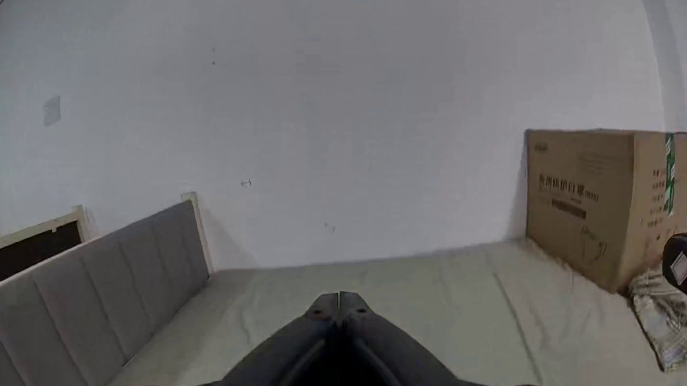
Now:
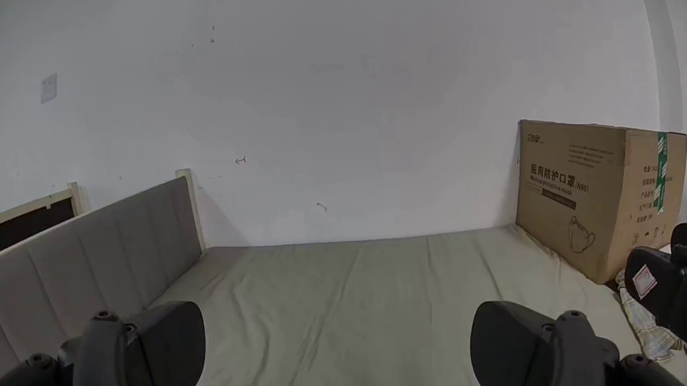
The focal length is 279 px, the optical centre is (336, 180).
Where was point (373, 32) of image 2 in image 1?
[375, 48]
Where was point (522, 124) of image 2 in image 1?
[528, 133]
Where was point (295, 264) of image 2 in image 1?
[304, 286]
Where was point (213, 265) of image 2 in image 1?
[221, 289]
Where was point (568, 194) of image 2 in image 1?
[578, 203]
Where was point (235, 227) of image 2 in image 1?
[242, 249]
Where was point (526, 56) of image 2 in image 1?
[529, 64]
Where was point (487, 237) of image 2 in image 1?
[498, 251]
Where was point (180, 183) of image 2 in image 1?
[186, 206]
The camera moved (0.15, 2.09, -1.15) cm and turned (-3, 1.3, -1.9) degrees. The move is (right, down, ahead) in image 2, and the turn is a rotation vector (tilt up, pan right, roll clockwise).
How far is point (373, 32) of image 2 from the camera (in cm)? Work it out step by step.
Same point in image 1: (375, 48)
Lens distortion: too large to triangulate
Depth by eye: about 101.6 cm
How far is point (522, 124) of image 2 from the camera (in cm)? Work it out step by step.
Same point in image 1: (528, 133)
Lens distortion: too large to triangulate
Depth by eye: about 106.7 cm
